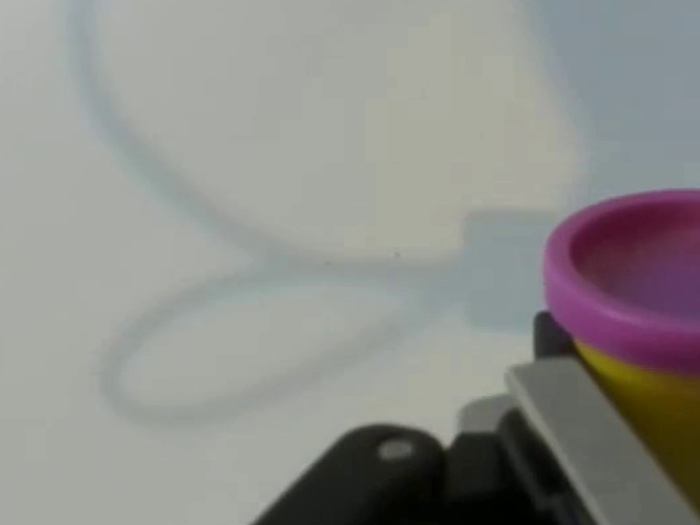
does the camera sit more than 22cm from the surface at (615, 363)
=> no
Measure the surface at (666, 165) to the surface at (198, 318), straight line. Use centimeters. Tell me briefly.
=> A straight line from the surface at (666, 165) to the surface at (198, 318) would be 12.6cm long.
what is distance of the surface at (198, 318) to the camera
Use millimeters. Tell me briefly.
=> The range from the camera to the surface at (198, 318) is 260mm.
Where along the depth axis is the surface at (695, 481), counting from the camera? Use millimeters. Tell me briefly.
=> The camera is separated from the surface at (695, 481) by 130mm.
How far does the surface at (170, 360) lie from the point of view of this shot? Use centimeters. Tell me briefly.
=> From the viewpoint of this photo, the surface at (170, 360) is 26.8cm away.
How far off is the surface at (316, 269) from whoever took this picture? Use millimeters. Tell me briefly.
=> The range from the camera to the surface at (316, 269) is 241mm.
